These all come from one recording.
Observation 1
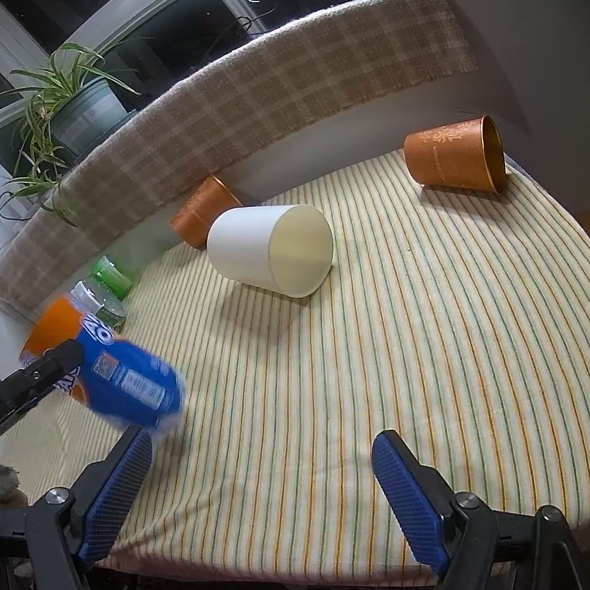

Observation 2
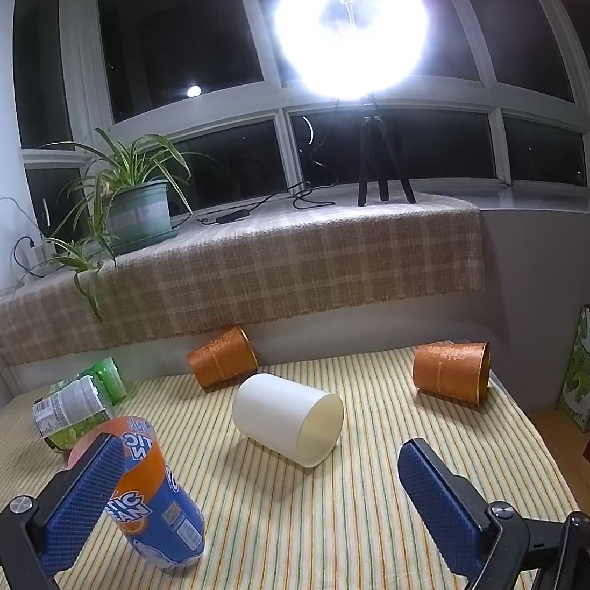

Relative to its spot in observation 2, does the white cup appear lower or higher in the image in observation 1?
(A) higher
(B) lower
(A)
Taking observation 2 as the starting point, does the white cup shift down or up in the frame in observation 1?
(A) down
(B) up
(B)
